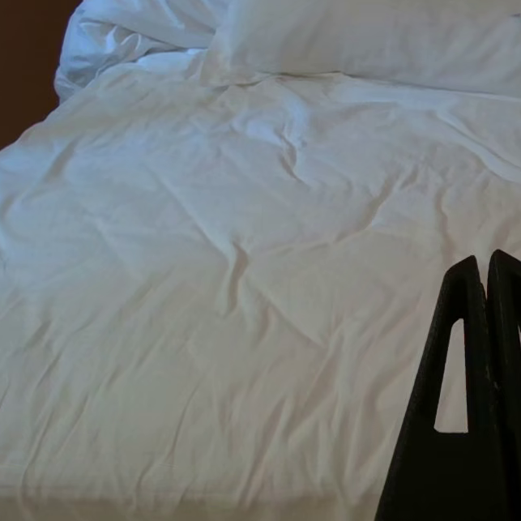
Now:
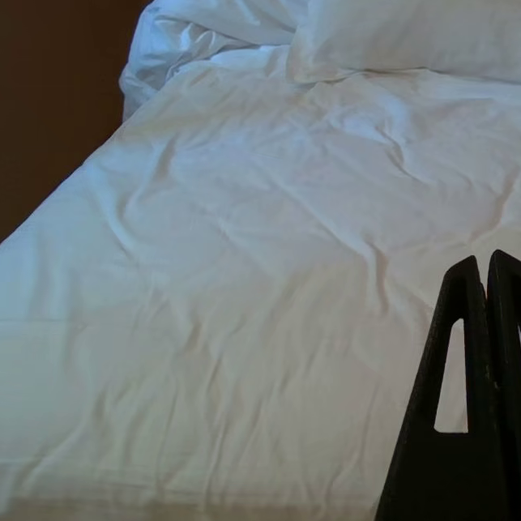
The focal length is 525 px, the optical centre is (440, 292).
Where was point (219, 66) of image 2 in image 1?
[141, 69]
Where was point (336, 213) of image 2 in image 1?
[211, 214]
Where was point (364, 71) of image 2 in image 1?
[279, 75]
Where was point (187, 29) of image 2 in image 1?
[112, 32]
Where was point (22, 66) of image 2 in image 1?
out of view
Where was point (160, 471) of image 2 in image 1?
out of view
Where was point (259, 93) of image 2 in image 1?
[172, 96]
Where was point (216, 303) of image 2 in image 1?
[70, 301]
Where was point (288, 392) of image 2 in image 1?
[115, 388]
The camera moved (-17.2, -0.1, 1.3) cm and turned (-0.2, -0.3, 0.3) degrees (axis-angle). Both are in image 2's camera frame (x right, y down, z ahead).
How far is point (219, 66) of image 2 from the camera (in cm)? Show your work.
In image 1: (141, 69)
Lens distortion: too large to triangulate
Estimated depth ≈ 110.4 cm
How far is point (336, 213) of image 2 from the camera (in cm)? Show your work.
In image 1: (211, 214)
Lens distortion: small
Without the rotation = (211, 214) rotated by (0.2, 0.3, -0.3) degrees = (214, 213)
Parallax in x = 214 − 336 = -122 px
Pixels from centre = 214 − 440 = -226 px
Depth = (focal length × move right − pixels from centre × move ahead) ÷ parallax = (525 × (-17.2) − (-226) × 1.3) ÷ (-122) = (-9030 − (-293.8)) ÷ (-122) = -8736.2 ÷ (-122) = 71.6 cm
